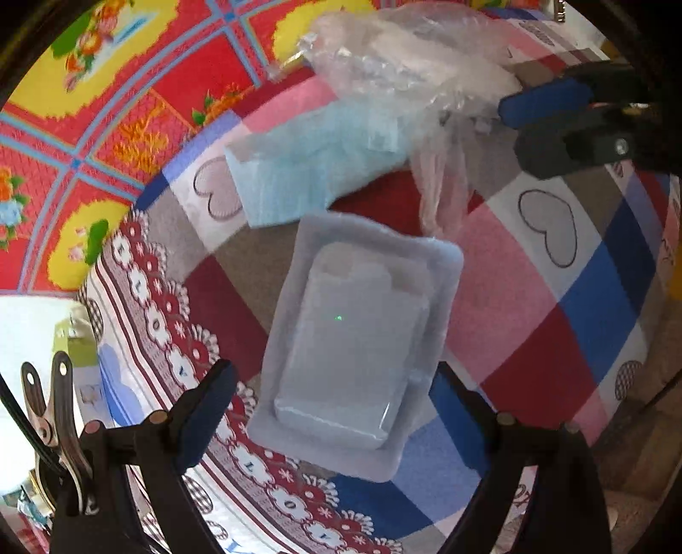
Which is at less depth: pixel (207, 152) or pixel (529, 208)? Answer: Looks like pixel (529, 208).
depth from camera for pixel (197, 145)
(Unit: centimeters) Answer: Somewhere near 16.4 centimeters.
What's the camera's distance to pixel (230, 271) in centimeters? Answer: Looks like 15.0 centimeters.
depth from camera for pixel (268, 147)
(Unit: centimeters) Answer: The camera is 12.7 centimeters from pixel (268, 147).
Does pixel (460, 223) lie beyond 5.2 centimeters of the camera? Answer: Yes
What depth would a depth sensor at the camera report for pixel (232, 402) in centimeters? Answer: 14.3 centimeters, roughly.
What's the straight distance from pixel (460, 223) over to pixel (232, 402) in centimeters? Answer: It comes to 17.1 centimeters.
